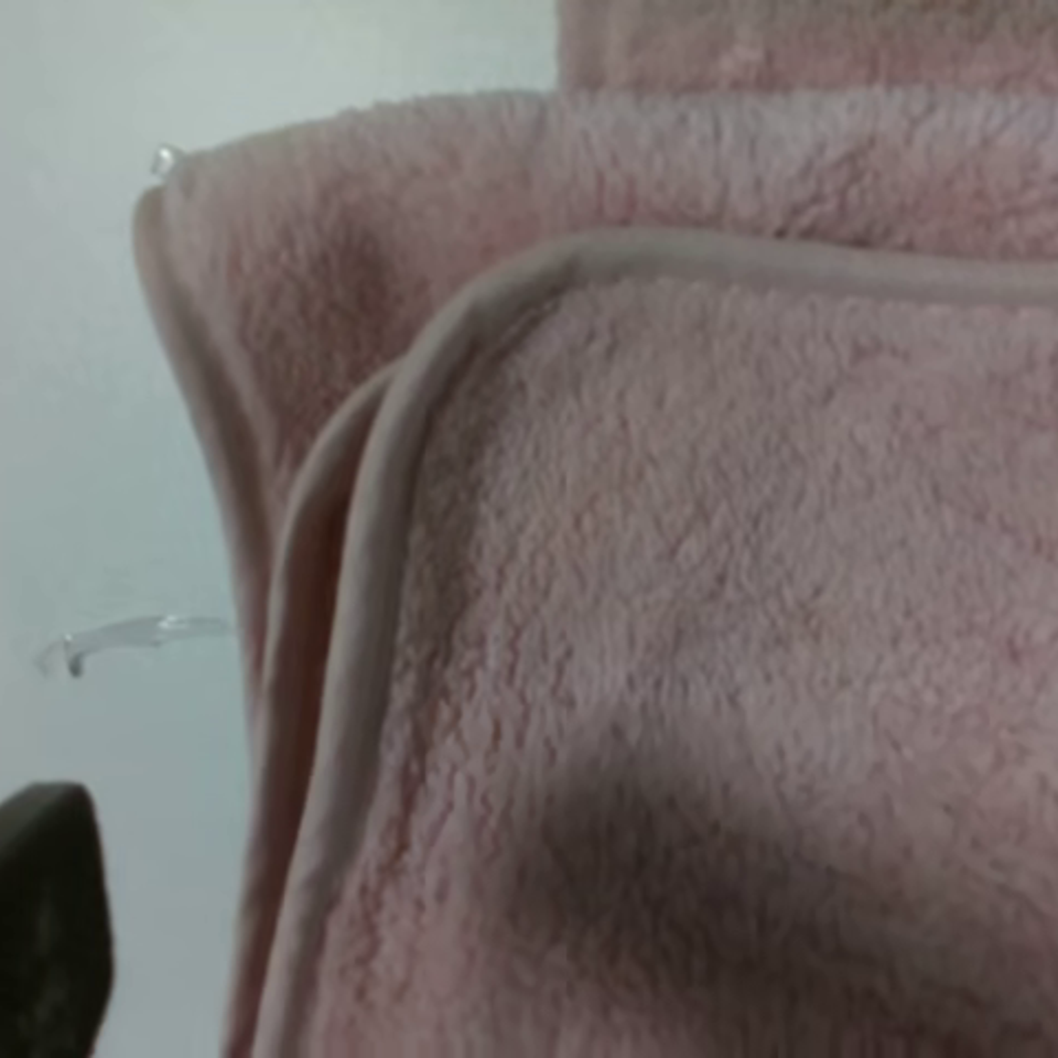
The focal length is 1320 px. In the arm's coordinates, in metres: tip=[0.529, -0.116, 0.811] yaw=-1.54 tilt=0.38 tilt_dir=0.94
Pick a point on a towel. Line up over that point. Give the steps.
Towel: pixel (743, 618)
Where the gripper would land: (719, 721)
Offset right in the image ≈ 0.002 m
Offset up in the image ≈ 0.013 m
Image right, in the arm's axes = (cos(yaw), sin(yaw)) = (cos(-1.54), sin(-1.54)) = (0.031, -1.000)
Image up, in the arm's axes = (-sin(yaw), cos(yaw)) = (1.000, 0.031)
Move = offset right × image right + offset up × image up = 0.002 × (0.031, -1.000) + 0.013 × (1.000, 0.031) = (0.013, -0.002) m
New position = tip + move = (0.529, -0.116) + (0.013, -0.002) = (0.542, -0.118) m
Length of the move = √(0.013² + (-0.002)²) = 0.013 m
Already lined up (within 0.02 m)? 0.013 < 0.02, so yes
